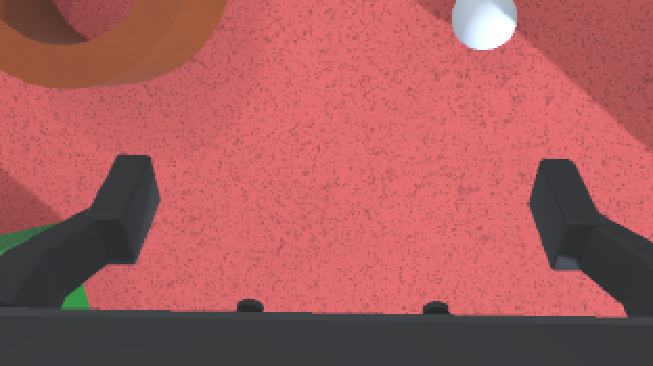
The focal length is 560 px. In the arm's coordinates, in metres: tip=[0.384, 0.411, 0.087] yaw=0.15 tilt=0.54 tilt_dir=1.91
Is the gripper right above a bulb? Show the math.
Bulb: pixel (482, 3)
Spot straight below the gripper: (369, 130)
Error right in the image ≈ 0.047 m
Error up in the image ≈ 0.056 m
Image right, in the arm's axes = (cos(yaw), sin(yaw)) = (cos(0.15), sin(0.15)) = (0.989, 0.149)
Image up, in the arm's axes = (-sin(yaw), cos(yaw)) = (-0.149, 0.989)
Move = error right × image right + error up × image up = 0.047 × (0.989, 0.149) + 0.056 × (-0.149, 0.989) = (0.038, 0.062) m
Goal = tip + move = (0.384, 0.411) + (0.038, 0.062) = (0.422, 0.473) m
Length of the move = √(0.038² + 0.062²) = 0.073 m
Lined up (within 0.02 m)? 0.073 ≥ 0.02, so no
